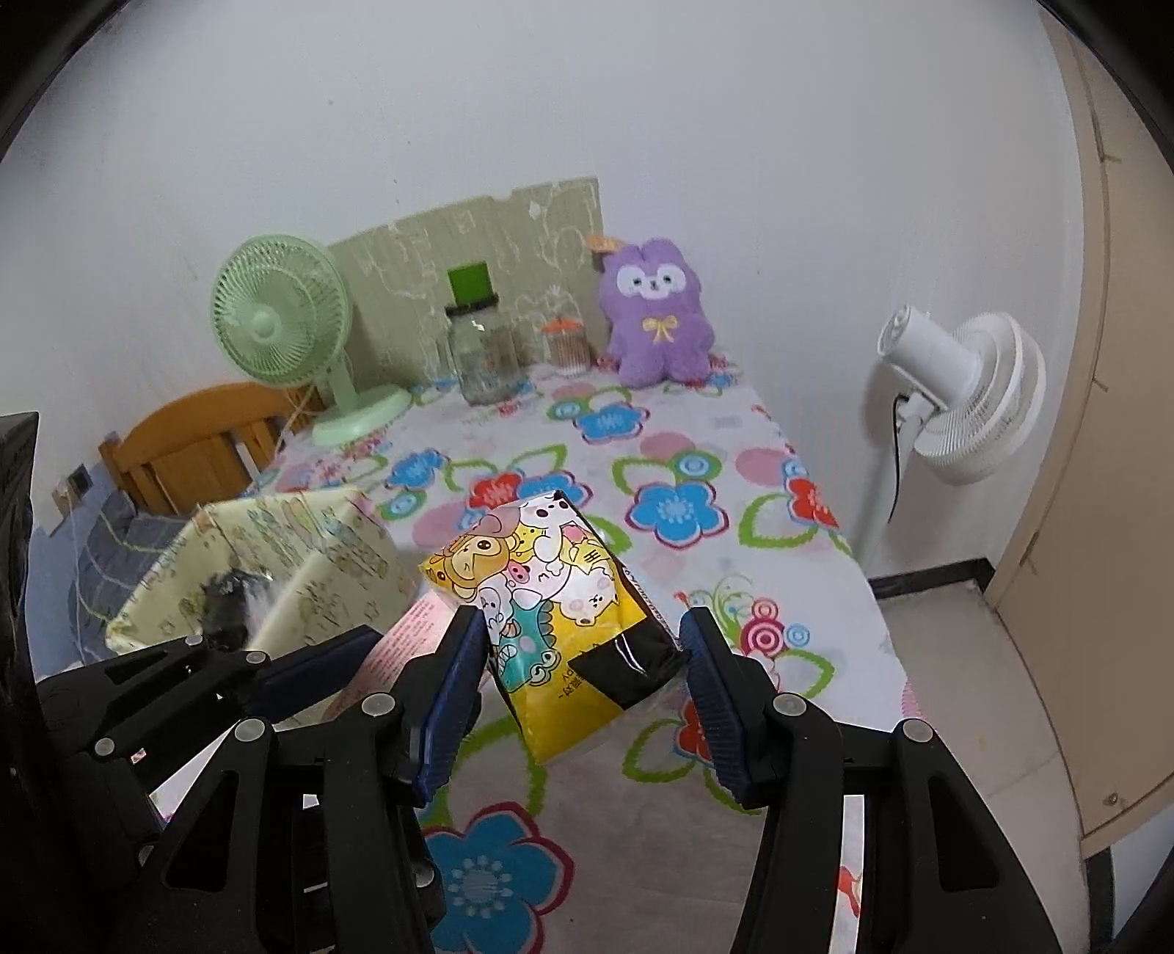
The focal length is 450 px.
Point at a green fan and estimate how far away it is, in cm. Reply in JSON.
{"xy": [283, 312], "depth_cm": 42.3}
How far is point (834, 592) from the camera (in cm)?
26.1
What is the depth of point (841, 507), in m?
0.836
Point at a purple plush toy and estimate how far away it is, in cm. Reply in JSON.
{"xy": [657, 320], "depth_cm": 52.2}
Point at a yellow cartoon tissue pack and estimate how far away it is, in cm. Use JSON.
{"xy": [558, 610], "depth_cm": 11.5}
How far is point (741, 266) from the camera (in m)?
0.582
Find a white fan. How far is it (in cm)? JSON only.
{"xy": [962, 390], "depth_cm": 46.1}
